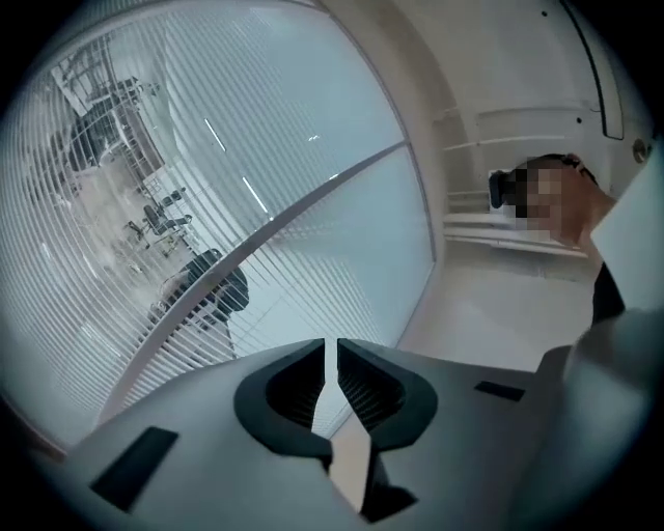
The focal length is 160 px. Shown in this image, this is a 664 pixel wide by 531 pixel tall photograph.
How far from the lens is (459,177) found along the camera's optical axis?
1.261 meters

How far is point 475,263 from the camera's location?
4.102 ft

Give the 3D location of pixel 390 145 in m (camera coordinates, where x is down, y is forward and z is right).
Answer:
(-0.564, 0.620, 0.278)

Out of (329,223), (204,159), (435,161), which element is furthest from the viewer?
(435,161)

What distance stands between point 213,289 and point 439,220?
1481 millimetres

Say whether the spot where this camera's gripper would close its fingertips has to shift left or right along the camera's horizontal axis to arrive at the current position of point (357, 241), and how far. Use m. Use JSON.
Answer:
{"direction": "right", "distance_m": 0.079}

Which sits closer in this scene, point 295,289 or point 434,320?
point 295,289

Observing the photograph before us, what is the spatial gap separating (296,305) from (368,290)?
320 mm

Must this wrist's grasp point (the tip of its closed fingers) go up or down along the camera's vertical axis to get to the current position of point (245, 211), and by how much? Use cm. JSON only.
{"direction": "up", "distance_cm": 16.5}

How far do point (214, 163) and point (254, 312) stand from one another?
34.2 cm

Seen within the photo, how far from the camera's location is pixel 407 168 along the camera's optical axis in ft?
2.421

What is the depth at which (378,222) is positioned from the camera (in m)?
0.607

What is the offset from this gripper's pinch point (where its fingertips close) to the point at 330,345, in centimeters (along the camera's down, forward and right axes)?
(23.8, 40.4, -1.5)

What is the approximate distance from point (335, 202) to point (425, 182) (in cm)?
83.2

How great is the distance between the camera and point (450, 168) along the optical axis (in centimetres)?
124.8

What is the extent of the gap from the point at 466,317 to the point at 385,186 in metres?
1.191

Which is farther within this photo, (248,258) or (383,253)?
(383,253)

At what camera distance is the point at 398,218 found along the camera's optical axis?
71.4 cm

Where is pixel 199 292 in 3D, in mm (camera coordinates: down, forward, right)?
(59, 256, -266)

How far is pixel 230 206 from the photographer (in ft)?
0.917

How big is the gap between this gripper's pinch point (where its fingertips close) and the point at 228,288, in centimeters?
29.6

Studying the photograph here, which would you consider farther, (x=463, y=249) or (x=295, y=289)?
(x=463, y=249)

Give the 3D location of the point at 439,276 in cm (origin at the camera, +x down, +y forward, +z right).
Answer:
(12.0, 128.6, 99.0)

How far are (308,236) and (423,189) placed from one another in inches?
35.13

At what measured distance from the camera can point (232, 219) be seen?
0.939ft

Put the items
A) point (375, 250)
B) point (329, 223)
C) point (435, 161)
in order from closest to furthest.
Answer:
point (329, 223) → point (375, 250) → point (435, 161)

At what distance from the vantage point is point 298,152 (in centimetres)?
35.5
